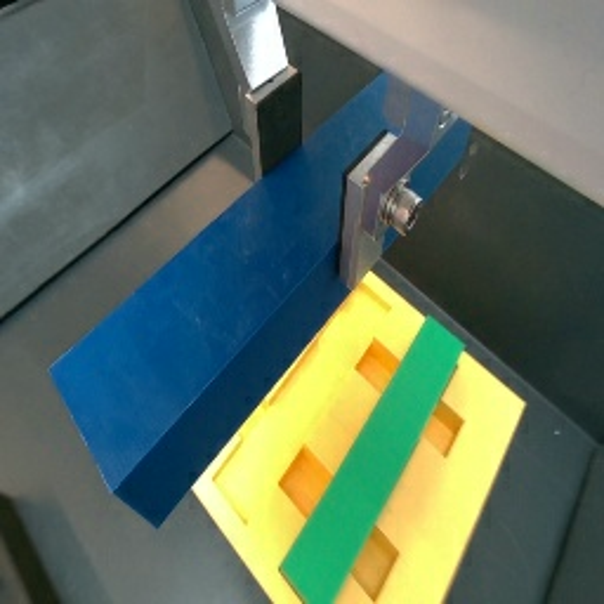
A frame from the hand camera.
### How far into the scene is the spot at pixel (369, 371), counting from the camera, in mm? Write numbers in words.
Three hundred sixty millimetres.

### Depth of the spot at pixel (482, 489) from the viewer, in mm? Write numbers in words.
Two hundred eighty-nine millimetres.

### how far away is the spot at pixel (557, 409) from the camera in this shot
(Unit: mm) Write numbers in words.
Three hundred seventy-four millimetres.

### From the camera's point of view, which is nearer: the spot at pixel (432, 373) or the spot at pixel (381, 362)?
The spot at pixel (432, 373).

